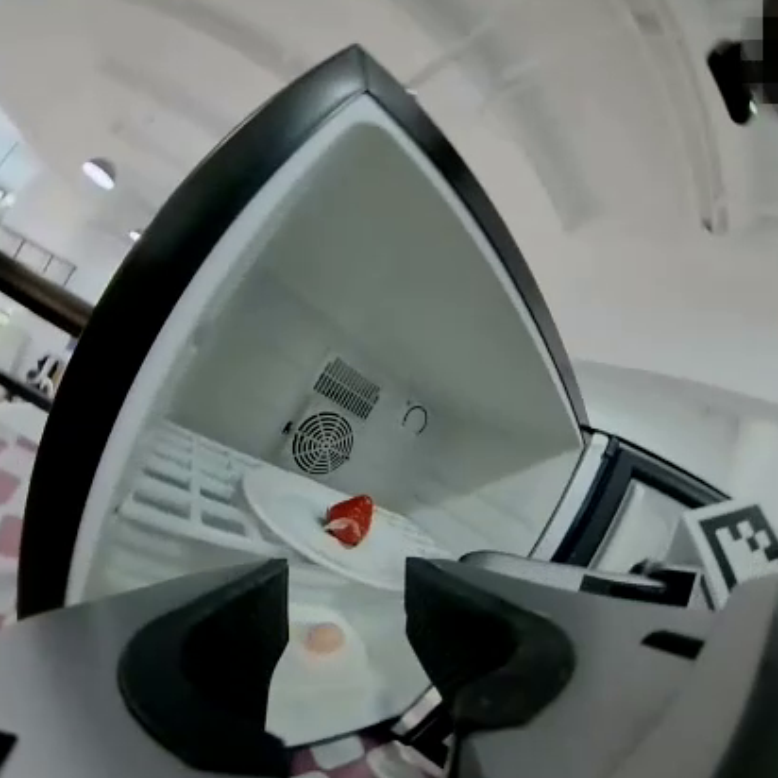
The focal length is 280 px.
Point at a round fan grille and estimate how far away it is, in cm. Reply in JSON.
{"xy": [321, 444], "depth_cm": 33.7}
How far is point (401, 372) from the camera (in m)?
0.363
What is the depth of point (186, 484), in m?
0.155
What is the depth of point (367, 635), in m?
0.364
